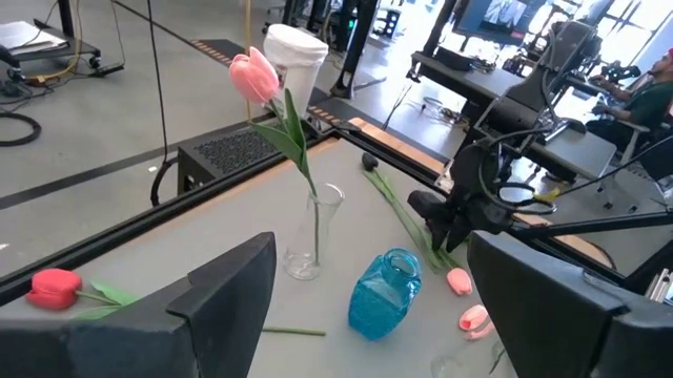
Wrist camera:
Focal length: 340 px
**Question:** With col = 1 - int(2 * x / width), which index would the red tulip at column 57, row 282 get, column 0 or column 1?
[1] column 0
[2] column 1
**Answer:** [2] column 1

**Question:** Suppose the camera were aimed squarely at the pink tulip at column 253, row 75. Which way, left or right, should it pan to center the red tulip at column 57, row 282?
[1] right
[2] left
**Answer:** [2] left

**Question:** If you cropped inward from the right edge of this photo, which would be cut off first, the pink tulip at column 253, row 75 or the green leaf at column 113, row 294?
[1] the pink tulip
[2] the green leaf
**Answer:** [1] the pink tulip

**Question:** If the blue vase drifted to the left in the image and the green leaf didn't move, would the two get closer horizontally?
[1] yes
[2] no
**Answer:** [1] yes

**Question:** If the pink tulip at column 253, row 75 were tagged 'large' and the blue vase tagged 'small', would the tags be wrong?
[1] yes
[2] no
**Answer:** [1] yes

**Question:** Which would you need a smaller bag to carry, the blue vase or the pink tulip at column 253, row 75?
[1] the blue vase
[2] the pink tulip
**Answer:** [2] the pink tulip

